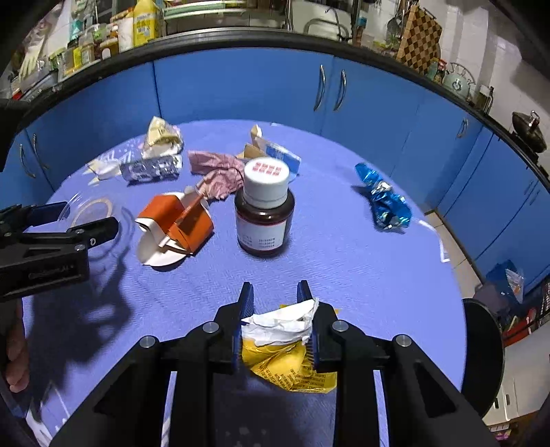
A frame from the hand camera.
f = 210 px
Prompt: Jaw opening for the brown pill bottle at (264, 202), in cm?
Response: Looks like 4.1 cm.

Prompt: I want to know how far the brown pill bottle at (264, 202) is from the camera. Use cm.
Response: Approximately 13.3 cm.

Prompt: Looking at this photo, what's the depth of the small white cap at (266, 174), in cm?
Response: It's about 12.8 cm away.

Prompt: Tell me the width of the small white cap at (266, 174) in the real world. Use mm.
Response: Approximately 28 mm.

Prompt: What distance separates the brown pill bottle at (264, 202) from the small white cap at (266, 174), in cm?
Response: Best guess: 1.8 cm.

